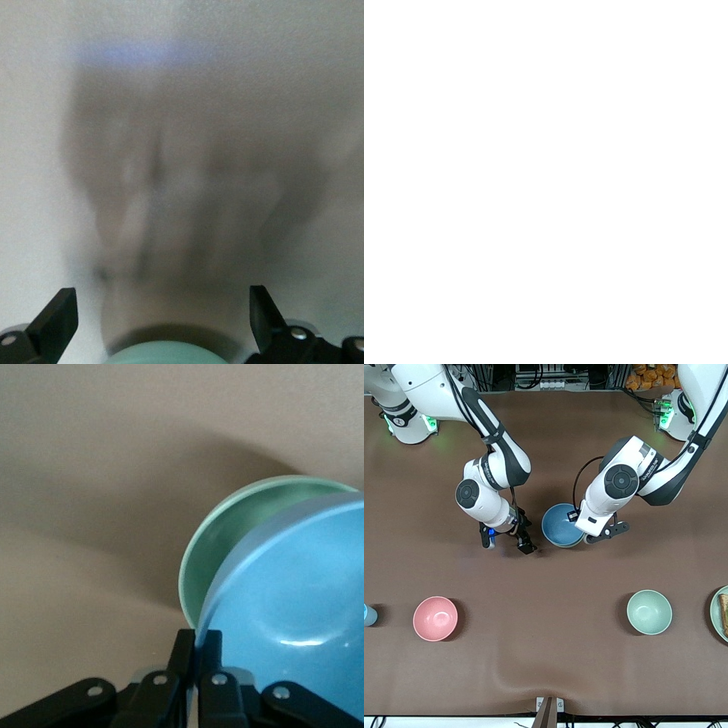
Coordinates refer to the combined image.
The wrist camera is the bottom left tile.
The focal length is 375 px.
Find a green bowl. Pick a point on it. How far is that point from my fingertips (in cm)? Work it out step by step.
Where the fingertips would meet: at (198, 665), depth ≈ 16.4 cm
Green bowl: at (234, 530), depth ≈ 24.4 cm
Forward = object depth - fingertip depth = 24.4 - 16.4 = 8.0 cm
Right of the fingertips ≈ 1.8 cm
Down from the fingertips ≈ -5.8 cm
Total distance = √(forward² + right² + down²) = √(8.0² + 1.8² + (-5.8)²) = 10.0 cm
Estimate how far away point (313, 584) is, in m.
0.196
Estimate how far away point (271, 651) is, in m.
0.204
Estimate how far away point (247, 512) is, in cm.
24.0
